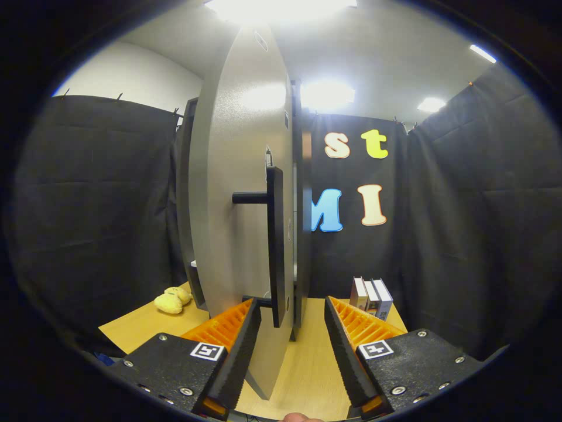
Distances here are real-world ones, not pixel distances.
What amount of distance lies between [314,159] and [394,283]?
1.027 metres

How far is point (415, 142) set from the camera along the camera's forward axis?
96.3 cm

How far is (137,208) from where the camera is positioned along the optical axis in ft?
3.047

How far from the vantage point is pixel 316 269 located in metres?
1.062

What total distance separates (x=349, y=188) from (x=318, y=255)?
19.40 inches

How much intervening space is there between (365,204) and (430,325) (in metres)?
0.864

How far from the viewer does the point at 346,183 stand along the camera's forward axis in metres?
1.102

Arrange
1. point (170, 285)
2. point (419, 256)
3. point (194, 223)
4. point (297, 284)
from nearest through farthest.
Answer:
point (194, 223) → point (297, 284) → point (419, 256) → point (170, 285)

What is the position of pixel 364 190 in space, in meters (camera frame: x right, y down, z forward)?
(0.498, -0.148, 1.072)

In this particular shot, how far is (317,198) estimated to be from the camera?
112.8cm

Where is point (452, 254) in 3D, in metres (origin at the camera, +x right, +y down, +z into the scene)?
(0.763, 0.213, 0.582)

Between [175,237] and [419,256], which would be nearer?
[419,256]

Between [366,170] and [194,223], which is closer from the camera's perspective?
[194,223]

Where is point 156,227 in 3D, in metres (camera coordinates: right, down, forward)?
(-0.799, 0.111, 1.040)

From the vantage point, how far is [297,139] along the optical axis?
39.1 cm

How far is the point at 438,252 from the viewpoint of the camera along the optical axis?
2.204 ft

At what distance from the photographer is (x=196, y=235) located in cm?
11.3

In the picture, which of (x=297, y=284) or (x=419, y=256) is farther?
(x=419, y=256)

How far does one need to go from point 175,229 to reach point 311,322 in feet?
3.311

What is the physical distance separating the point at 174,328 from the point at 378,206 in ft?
4.074

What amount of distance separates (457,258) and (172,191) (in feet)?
5.429

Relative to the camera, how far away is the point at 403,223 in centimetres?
99.0

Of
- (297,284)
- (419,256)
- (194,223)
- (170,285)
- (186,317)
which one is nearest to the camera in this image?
(194,223)
